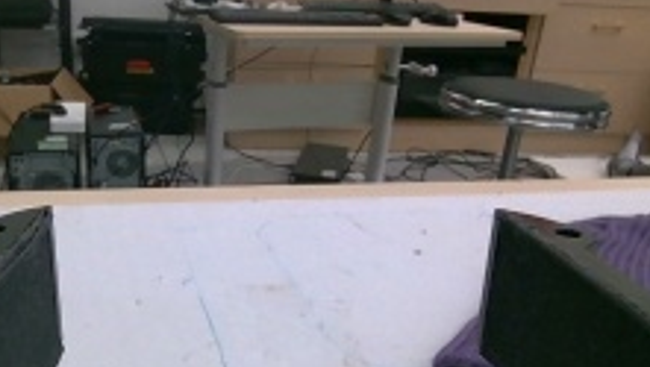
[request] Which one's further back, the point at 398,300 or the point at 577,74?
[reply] point at 577,74
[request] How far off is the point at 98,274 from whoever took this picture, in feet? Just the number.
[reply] 1.1
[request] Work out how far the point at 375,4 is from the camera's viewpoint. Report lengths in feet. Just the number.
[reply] 6.4
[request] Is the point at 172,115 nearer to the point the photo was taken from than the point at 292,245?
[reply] No
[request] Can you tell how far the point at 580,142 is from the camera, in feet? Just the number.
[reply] 10.2
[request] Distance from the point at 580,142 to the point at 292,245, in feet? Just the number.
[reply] 9.6
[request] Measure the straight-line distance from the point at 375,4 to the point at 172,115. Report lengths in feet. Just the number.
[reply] 3.9
